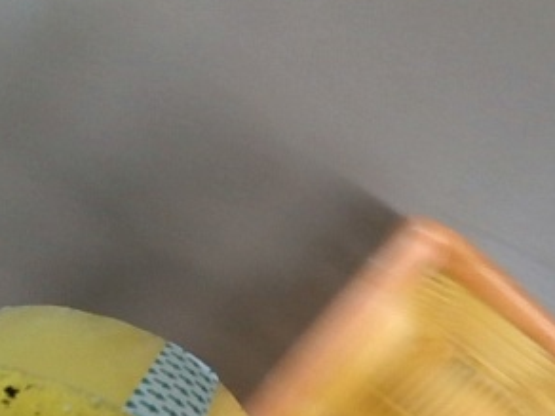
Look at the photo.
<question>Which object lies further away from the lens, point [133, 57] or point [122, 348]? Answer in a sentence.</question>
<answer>Point [133, 57], it's more distant.</answer>
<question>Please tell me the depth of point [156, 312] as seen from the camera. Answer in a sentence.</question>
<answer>I'd estimate 34.2cm.</answer>
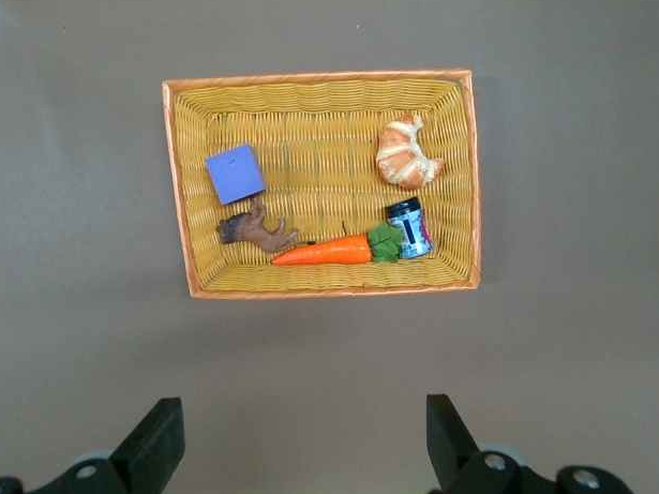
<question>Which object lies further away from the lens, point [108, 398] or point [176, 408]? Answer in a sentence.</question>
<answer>Point [108, 398], it's more distant.</answer>
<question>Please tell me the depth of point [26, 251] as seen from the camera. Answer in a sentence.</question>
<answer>I'd estimate 61.7cm.</answer>
